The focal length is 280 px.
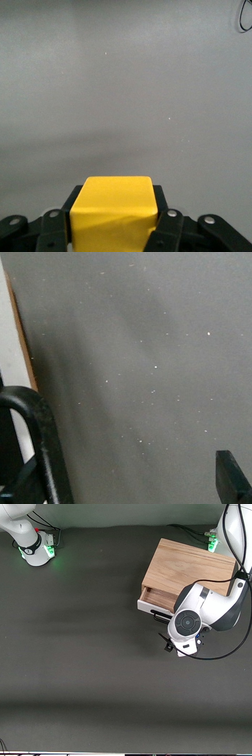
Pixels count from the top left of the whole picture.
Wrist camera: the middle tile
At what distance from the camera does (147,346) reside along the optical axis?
270 mm

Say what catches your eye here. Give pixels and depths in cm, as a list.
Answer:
- black bar handle [46,440]: 14.1 cm

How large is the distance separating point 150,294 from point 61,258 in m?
0.09

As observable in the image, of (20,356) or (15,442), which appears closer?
(15,442)

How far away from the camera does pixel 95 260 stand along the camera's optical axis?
26.3 cm

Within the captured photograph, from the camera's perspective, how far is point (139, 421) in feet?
0.96

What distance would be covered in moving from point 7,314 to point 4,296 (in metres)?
0.01

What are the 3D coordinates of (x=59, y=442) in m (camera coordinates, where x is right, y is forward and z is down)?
(-0.033, 0.149, 0.033)

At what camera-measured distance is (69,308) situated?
0.28 m

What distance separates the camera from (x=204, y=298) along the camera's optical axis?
242 millimetres

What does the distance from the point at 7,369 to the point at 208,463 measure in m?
0.21

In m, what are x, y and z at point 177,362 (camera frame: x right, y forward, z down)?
(0.050, 0.265, -0.015)

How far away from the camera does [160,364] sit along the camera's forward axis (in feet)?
0.89

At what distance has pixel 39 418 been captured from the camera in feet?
0.46

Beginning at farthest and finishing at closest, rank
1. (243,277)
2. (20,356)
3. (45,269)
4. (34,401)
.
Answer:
(45,269), (243,277), (20,356), (34,401)

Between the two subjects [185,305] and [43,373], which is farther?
[43,373]

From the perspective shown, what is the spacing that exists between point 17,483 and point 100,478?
0.697 ft

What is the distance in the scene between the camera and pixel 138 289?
0.846 feet
